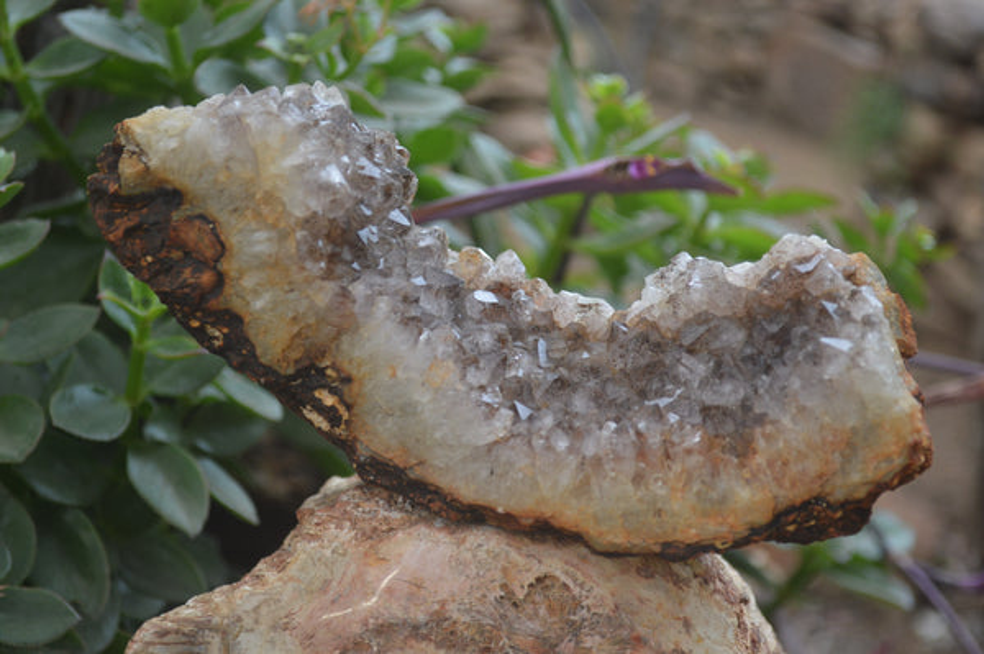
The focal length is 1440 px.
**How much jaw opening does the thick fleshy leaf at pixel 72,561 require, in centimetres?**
About 2.2 centimetres

